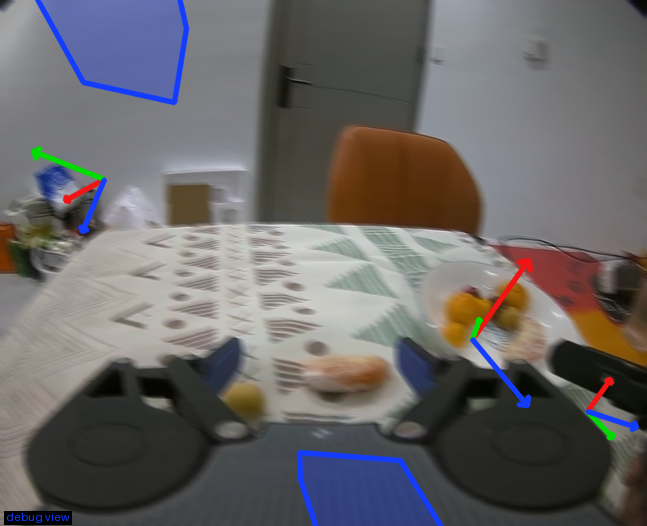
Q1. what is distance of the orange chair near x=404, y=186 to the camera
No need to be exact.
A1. 77 cm

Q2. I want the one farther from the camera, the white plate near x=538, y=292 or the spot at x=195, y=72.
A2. The spot at x=195, y=72

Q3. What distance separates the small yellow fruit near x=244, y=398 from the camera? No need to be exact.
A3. 19 cm

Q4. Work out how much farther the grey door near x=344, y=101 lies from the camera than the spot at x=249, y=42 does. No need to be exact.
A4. 26 cm

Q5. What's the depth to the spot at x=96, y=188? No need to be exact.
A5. 135 cm

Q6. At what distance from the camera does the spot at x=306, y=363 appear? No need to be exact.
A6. 24 cm

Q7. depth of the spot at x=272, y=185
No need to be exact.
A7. 161 cm

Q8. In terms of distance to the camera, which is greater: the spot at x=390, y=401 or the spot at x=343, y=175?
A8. The spot at x=343, y=175

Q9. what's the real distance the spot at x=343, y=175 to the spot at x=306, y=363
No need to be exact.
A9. 49 cm

